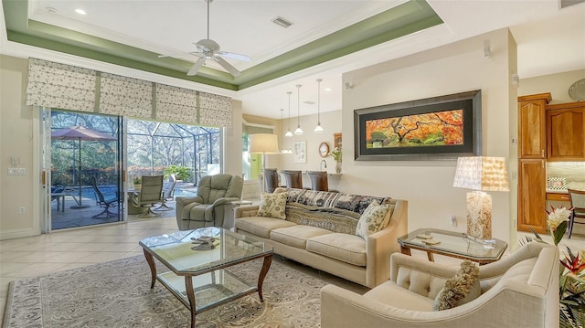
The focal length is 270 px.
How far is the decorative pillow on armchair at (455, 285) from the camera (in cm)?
115.9
